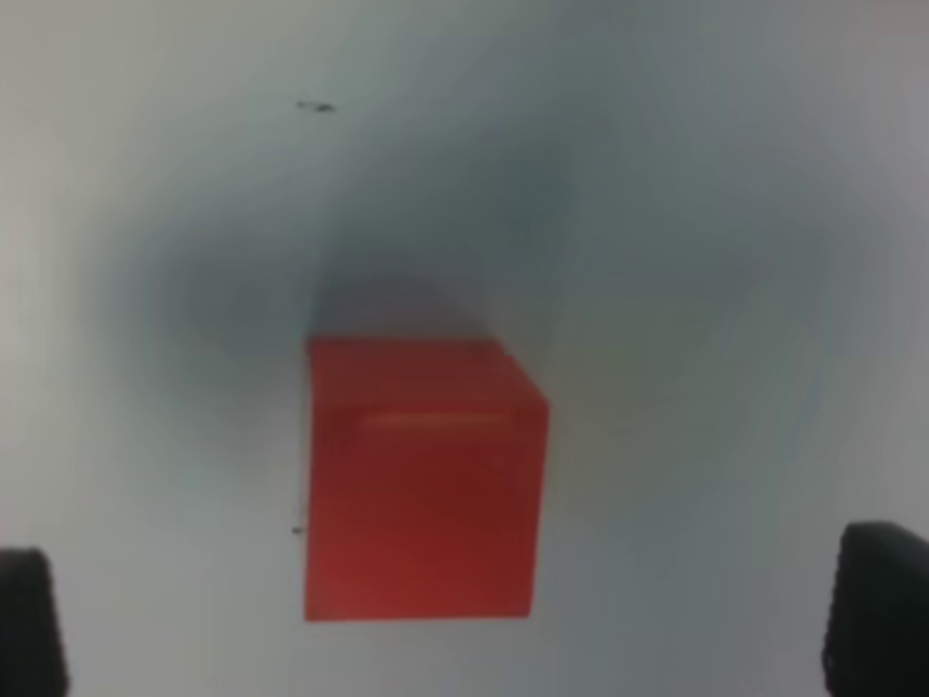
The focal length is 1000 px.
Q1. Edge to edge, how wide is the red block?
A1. 41 millimetres wide.

